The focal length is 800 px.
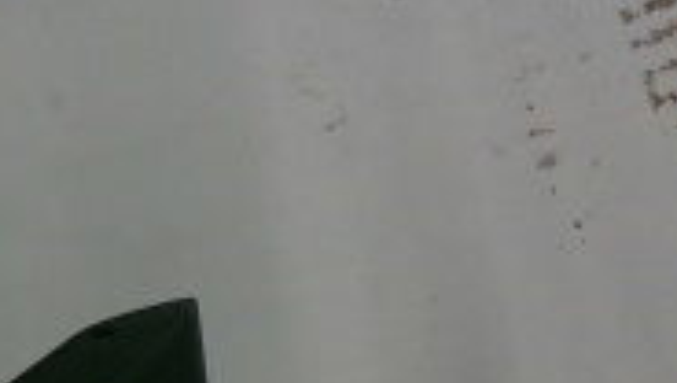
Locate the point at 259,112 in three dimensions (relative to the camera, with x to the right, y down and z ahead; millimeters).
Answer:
(-23, -24, 265)

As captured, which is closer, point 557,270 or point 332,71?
point 557,270

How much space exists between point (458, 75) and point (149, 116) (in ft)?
0.317

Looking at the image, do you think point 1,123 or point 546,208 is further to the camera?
point 1,123

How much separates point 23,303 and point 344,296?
92mm

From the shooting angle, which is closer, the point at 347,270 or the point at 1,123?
the point at 347,270

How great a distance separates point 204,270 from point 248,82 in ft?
0.203

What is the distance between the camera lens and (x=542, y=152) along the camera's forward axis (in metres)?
0.249

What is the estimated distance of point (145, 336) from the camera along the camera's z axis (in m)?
0.087

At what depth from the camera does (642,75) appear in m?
0.254

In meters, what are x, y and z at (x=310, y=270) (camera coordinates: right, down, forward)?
(-0.007, 0.024, 0.245)

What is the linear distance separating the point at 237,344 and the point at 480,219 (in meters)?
0.081

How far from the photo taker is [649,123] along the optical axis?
24.8 centimetres

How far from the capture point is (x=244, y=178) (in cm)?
25.8

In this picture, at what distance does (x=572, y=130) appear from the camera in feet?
0.822

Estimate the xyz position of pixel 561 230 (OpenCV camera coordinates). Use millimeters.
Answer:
(68, 11, 240)

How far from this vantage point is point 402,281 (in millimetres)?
240

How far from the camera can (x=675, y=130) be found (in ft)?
0.808

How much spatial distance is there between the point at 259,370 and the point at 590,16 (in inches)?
6.12

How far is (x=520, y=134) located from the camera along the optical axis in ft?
0.827

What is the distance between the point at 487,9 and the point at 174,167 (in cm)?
11.2
